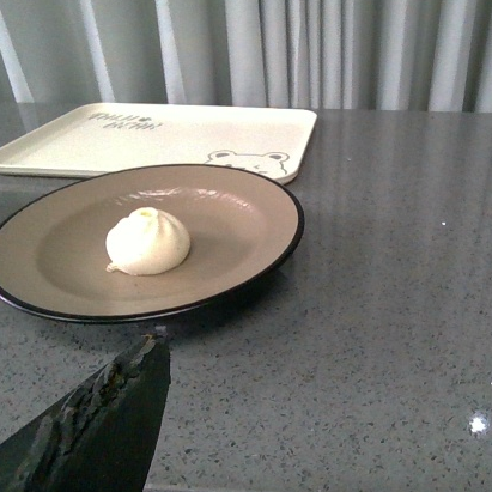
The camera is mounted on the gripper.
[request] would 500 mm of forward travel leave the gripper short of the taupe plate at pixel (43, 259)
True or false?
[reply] false
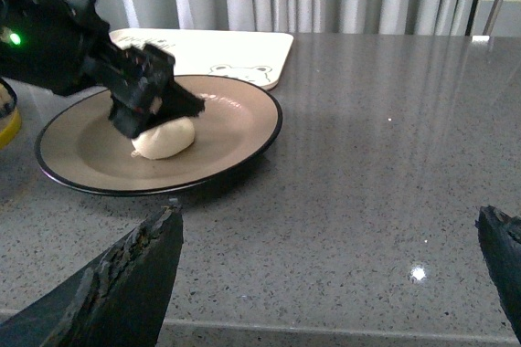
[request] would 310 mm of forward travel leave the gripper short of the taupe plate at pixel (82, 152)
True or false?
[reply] false
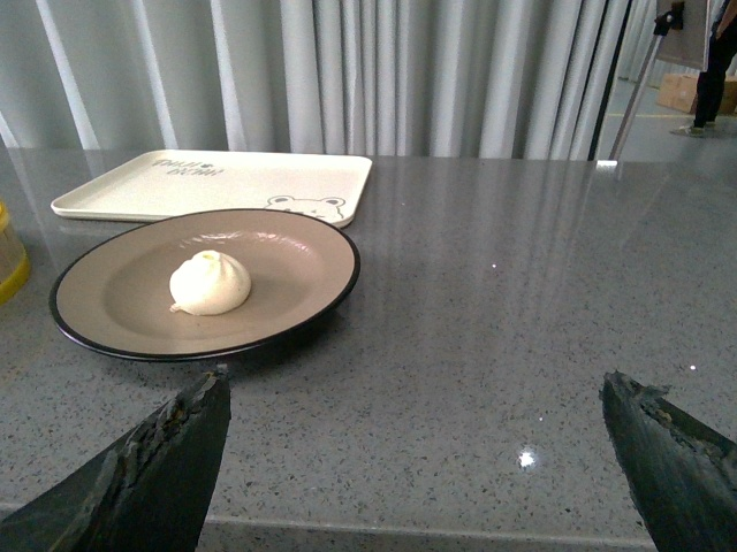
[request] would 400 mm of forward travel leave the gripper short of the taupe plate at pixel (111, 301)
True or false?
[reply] false
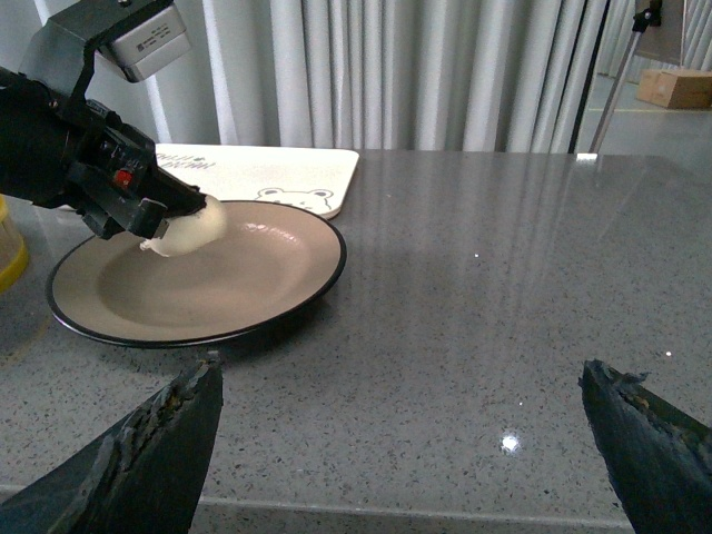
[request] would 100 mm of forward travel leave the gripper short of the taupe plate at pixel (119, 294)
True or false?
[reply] true
